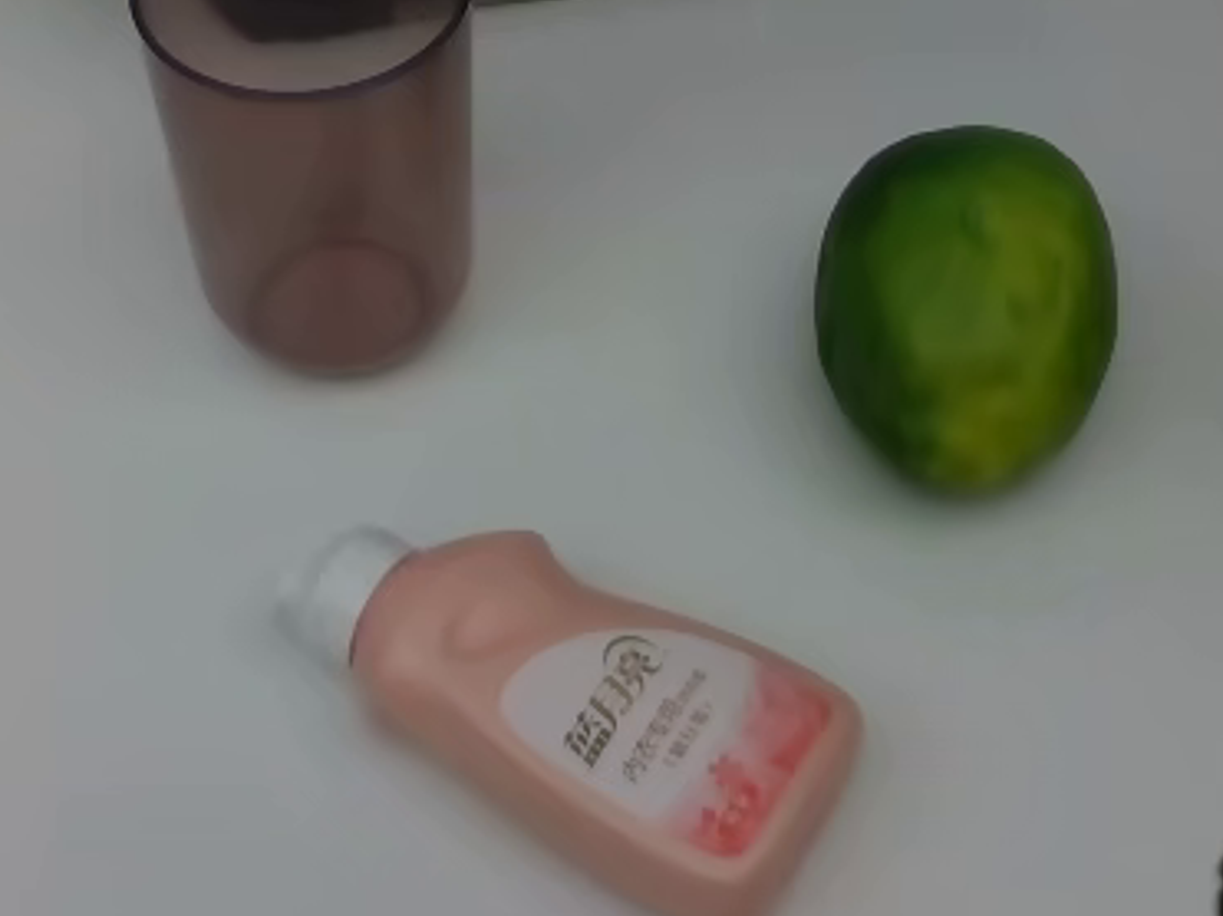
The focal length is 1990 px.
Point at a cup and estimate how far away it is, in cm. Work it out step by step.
Pixel: (311, 120)
Edges: (163, 126), (469, 126)
Span in pixels = 469 − 163 = 306 px
Physical span ≈ 6.3 cm
Depth = focal length × physical span / span in pixels = 1990 × 6.3 / 306 = 41.0 cm
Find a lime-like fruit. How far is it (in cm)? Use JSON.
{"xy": [967, 298], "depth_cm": 40.8}
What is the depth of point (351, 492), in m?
0.448
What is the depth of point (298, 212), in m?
0.413
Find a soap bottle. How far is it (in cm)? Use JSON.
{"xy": [598, 723], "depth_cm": 37.6}
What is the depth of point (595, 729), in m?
0.375
